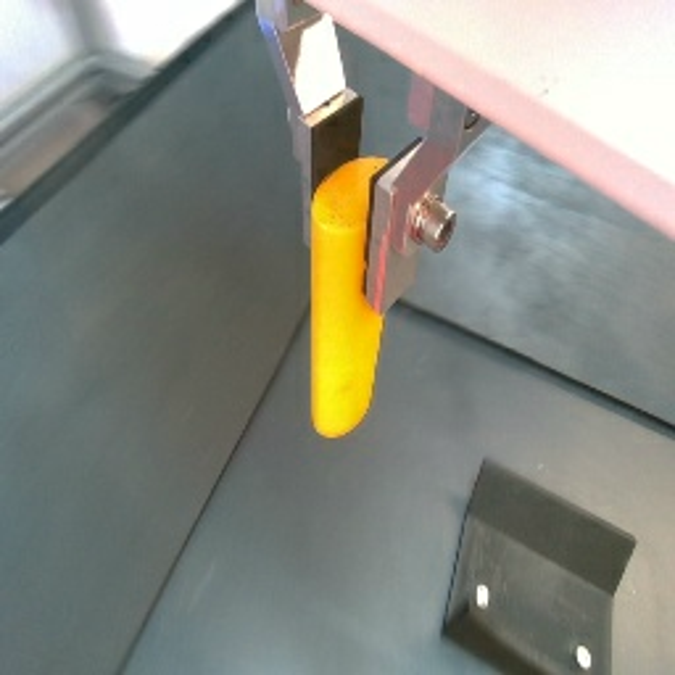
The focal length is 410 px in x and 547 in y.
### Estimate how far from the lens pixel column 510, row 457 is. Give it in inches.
15.2

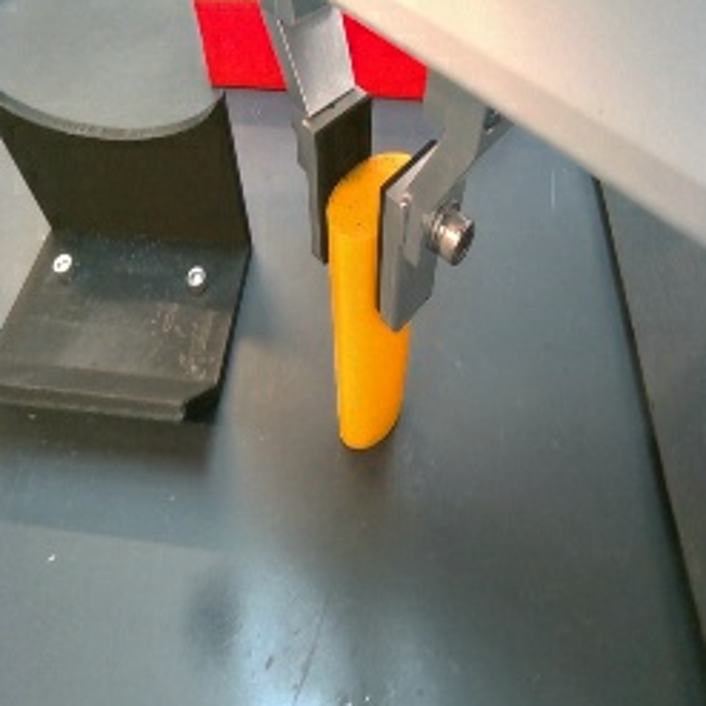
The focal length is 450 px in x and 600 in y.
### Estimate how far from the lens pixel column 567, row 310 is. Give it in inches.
9.5

